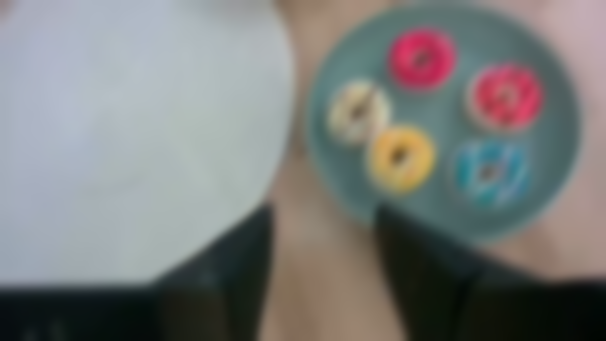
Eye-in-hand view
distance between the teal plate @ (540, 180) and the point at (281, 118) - 7 inches
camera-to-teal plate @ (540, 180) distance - 8 inches
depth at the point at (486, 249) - 8 inches
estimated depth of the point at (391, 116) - 9 inches
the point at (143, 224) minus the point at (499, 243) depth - 2 inches
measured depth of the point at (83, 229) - 10 inches
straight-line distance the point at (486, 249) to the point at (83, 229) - 13 inches
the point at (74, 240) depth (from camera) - 10 inches
